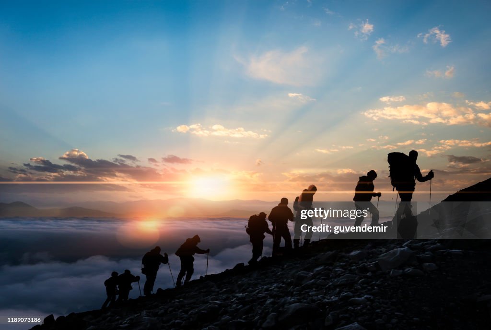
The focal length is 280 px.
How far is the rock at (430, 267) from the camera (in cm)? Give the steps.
Edges: (422, 267), (437, 267)
True span ≈ 36.9 cm
Span in the image = 437 - 422 = 15 px
Distance = focal length · true span / span in the image = 280 · 36.9 / 15 = 688.8 cm
